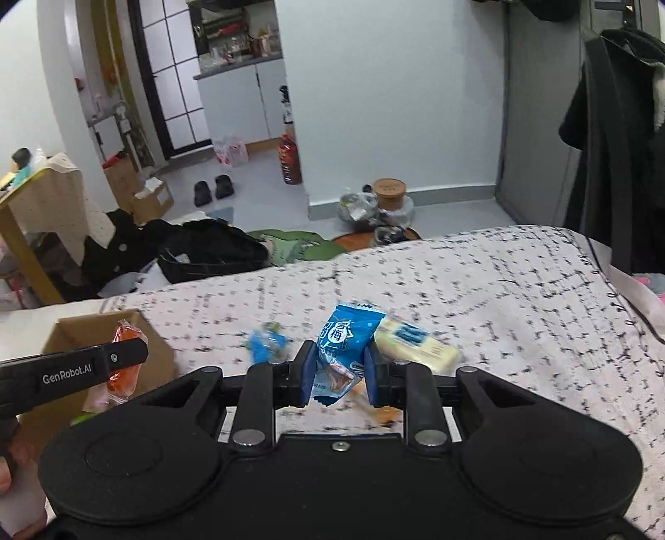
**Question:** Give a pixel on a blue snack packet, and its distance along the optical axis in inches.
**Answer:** column 343, row 339, 5.4 inches

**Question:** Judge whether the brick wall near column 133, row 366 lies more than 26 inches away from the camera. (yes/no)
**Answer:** I don't see the brick wall anywhere in the frame.

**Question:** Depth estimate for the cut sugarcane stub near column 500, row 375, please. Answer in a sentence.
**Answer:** I don't see the cut sugarcane stub anywhere in the frame.

